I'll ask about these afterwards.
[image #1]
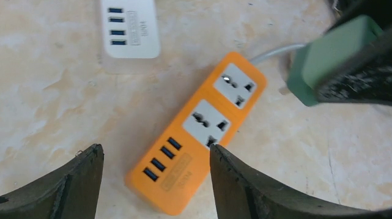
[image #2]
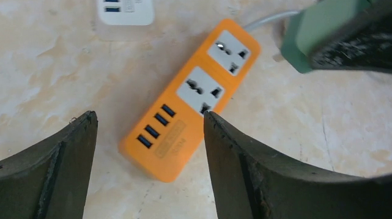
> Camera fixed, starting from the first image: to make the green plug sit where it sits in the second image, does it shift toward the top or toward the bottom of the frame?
toward the top
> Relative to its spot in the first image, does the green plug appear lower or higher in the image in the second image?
higher
